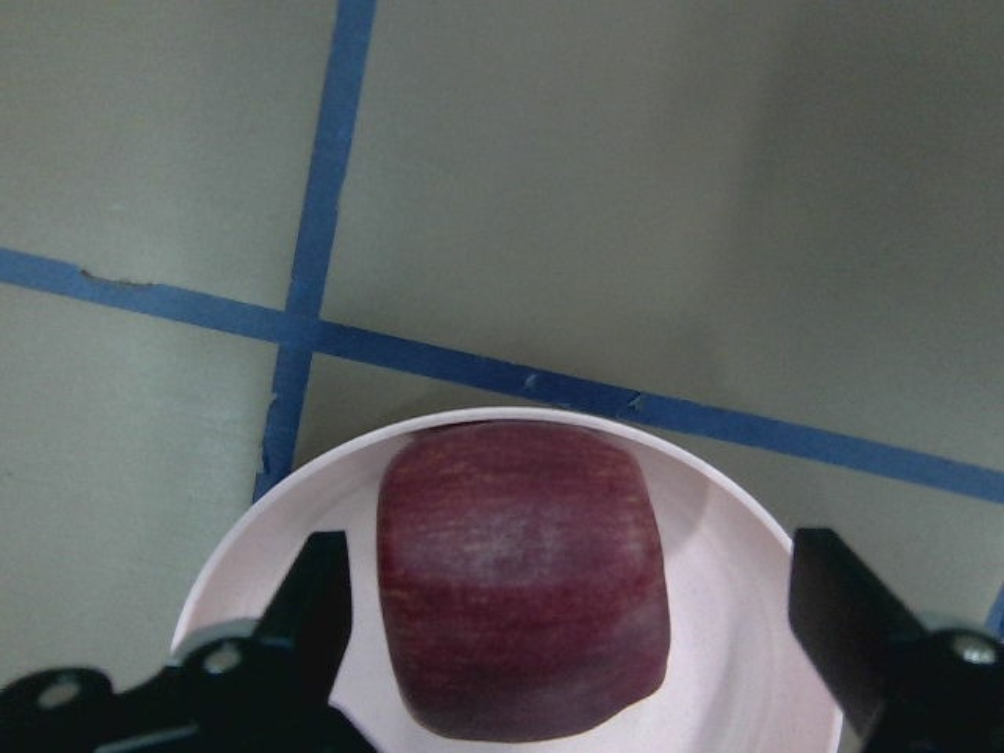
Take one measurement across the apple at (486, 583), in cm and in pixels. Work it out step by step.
Actual size: about 6.1 cm
Edges: (380, 596), (662, 563)
Apparent size = sqrt((662 - 380)^2 + (596 - 563)^2) = 284 px
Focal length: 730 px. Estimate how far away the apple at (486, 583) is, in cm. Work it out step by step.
Depth = focal length * actual size / apparent size = 730 * 6.1 / 284 = 15.7 cm
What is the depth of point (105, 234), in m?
0.205
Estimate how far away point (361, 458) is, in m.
0.200
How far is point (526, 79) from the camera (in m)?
0.196
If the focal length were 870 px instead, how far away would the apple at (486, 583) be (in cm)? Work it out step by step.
Depth = focal length * actual size / apparent size = 870 * 6.1 / 284 = 18.7 cm
